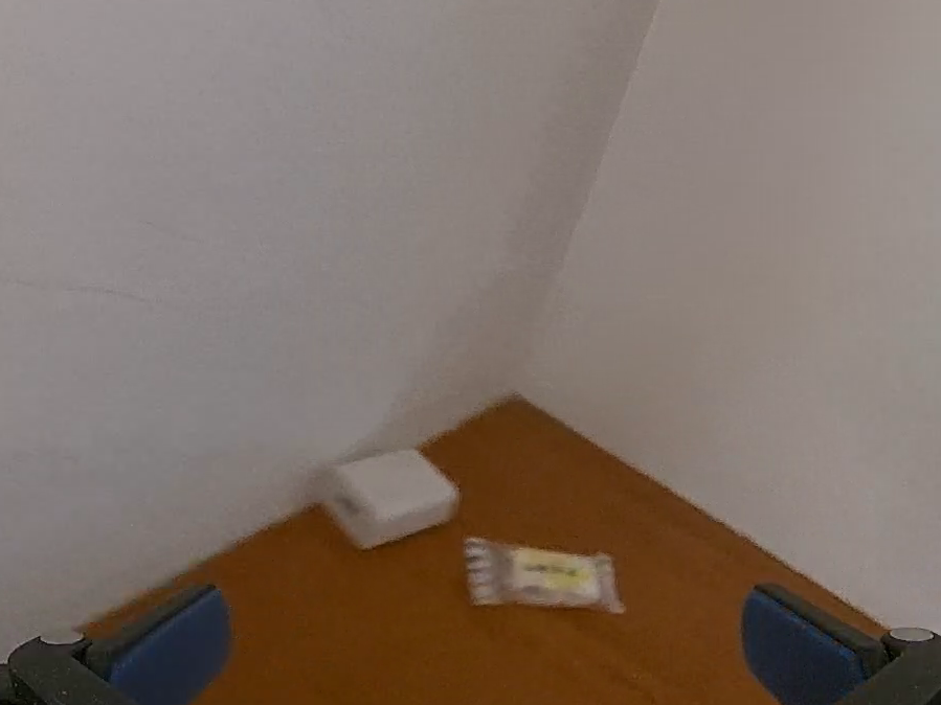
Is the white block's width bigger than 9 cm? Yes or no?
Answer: no
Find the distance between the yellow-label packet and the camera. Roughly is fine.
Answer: approx. 36 cm
